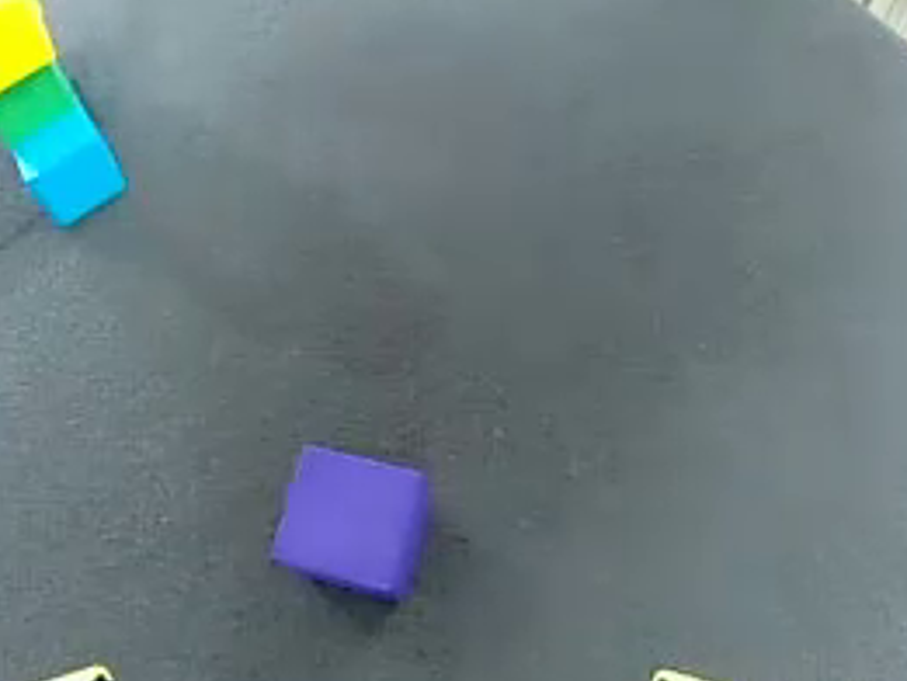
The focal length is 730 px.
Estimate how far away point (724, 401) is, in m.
0.202
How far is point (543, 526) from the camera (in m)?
0.196
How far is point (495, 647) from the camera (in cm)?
18.7
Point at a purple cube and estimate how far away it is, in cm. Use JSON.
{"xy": [352, 522], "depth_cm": 17.3}
